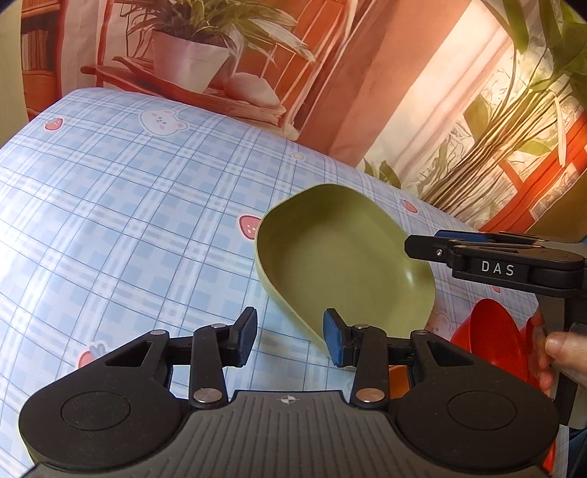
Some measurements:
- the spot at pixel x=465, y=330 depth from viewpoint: 17.5 cm.
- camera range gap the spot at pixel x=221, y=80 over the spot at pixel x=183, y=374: 21.1 cm.
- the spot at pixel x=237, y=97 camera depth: 36.7 cm.
